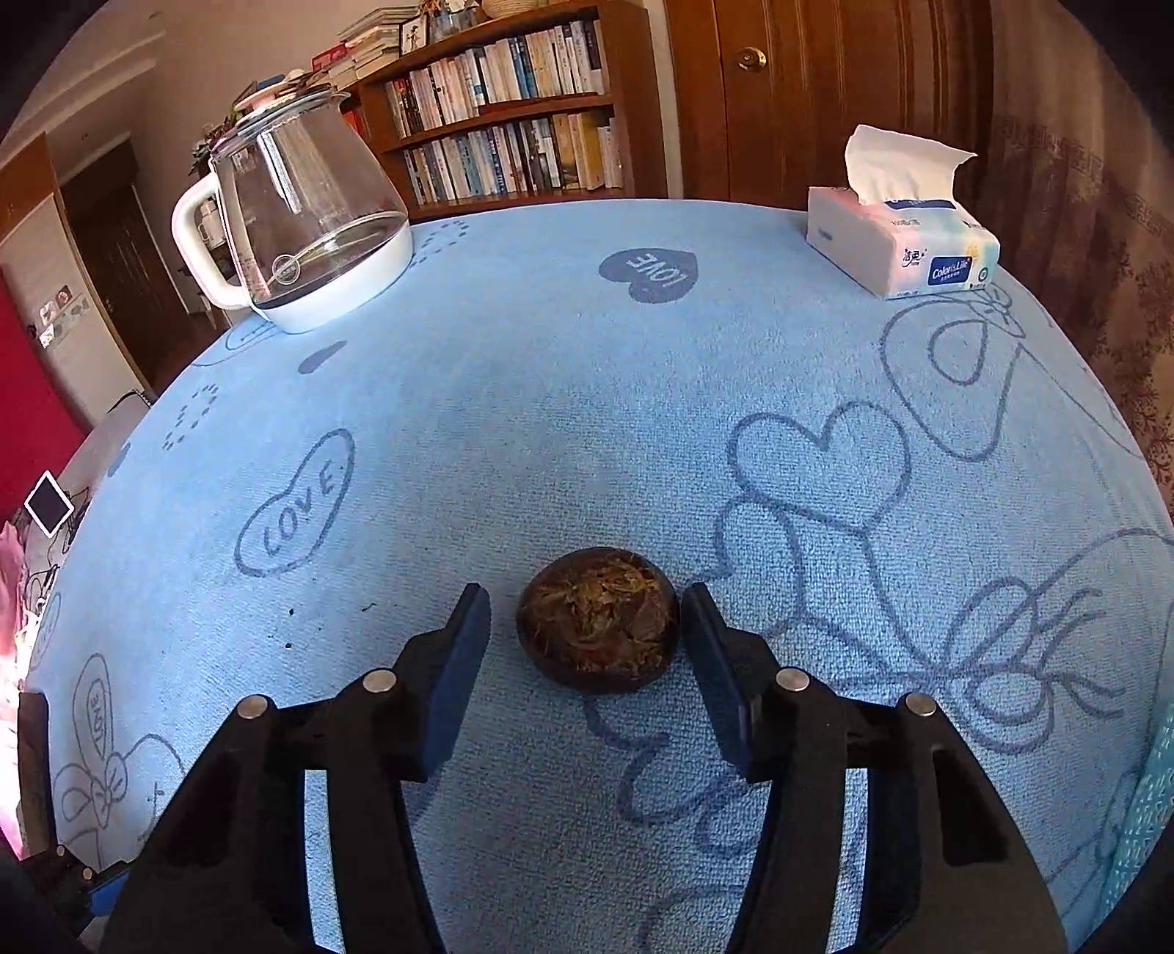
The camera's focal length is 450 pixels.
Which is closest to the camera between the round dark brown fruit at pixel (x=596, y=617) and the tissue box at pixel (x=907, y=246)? round dark brown fruit
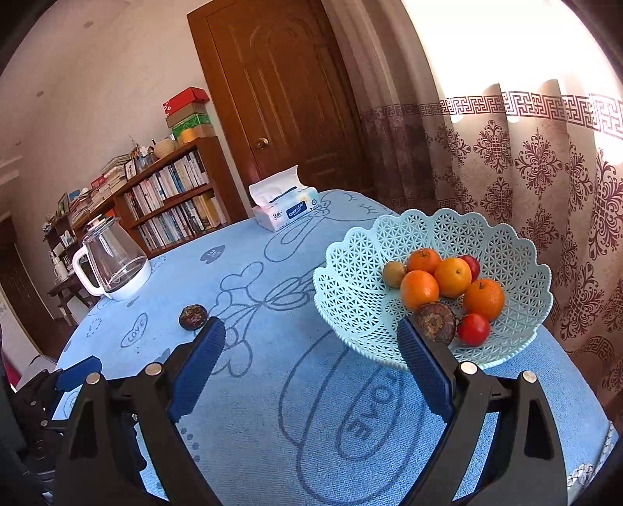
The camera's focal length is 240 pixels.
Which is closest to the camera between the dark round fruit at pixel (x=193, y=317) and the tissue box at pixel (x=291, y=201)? dark round fruit
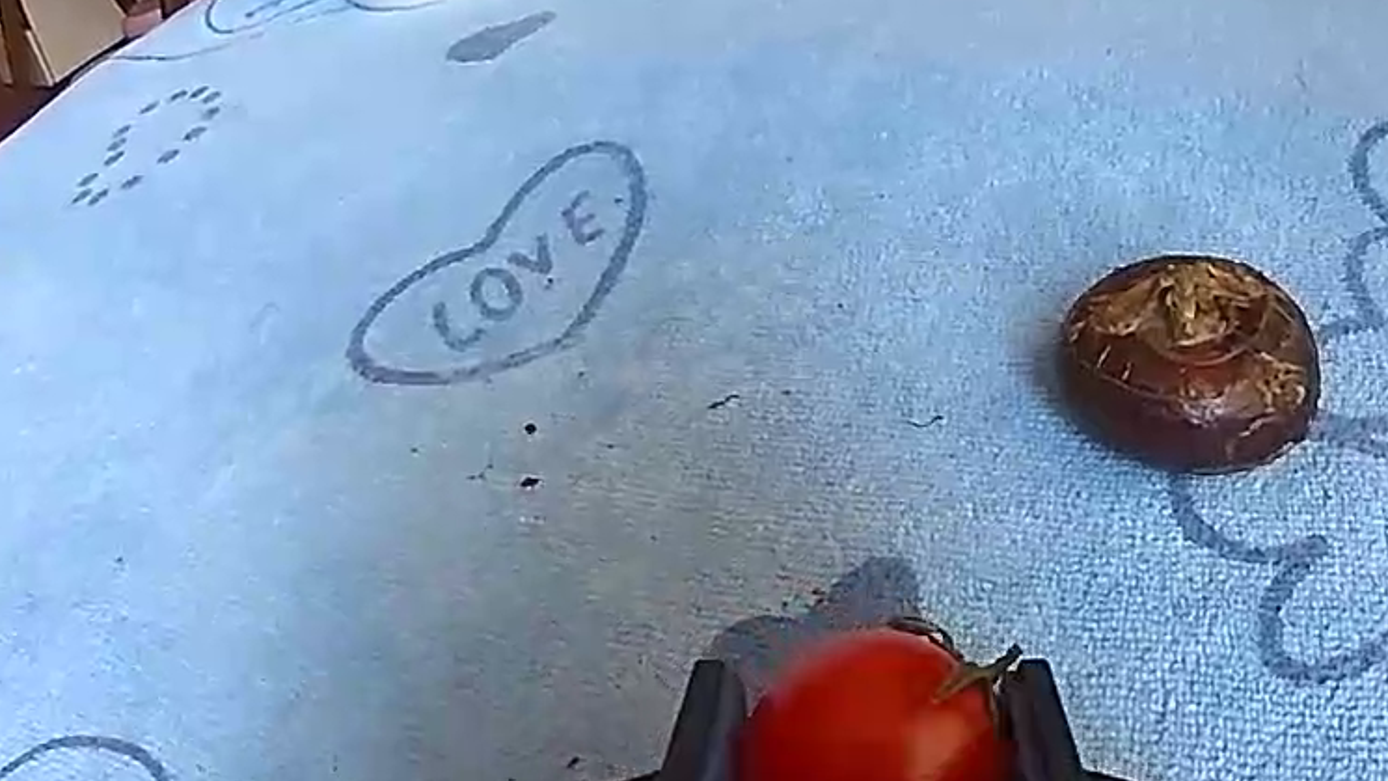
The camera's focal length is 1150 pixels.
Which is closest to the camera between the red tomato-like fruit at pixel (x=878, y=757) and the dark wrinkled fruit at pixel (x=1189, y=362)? red tomato-like fruit
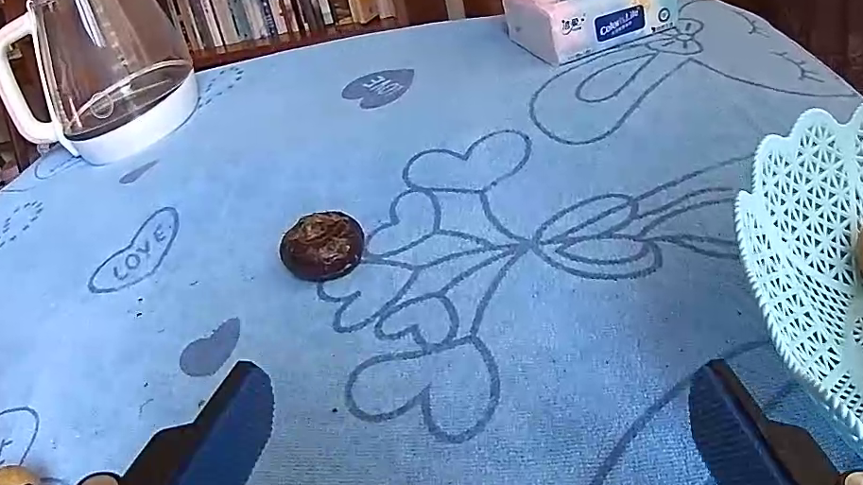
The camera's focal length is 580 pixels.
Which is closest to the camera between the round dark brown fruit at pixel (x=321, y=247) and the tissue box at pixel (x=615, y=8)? round dark brown fruit
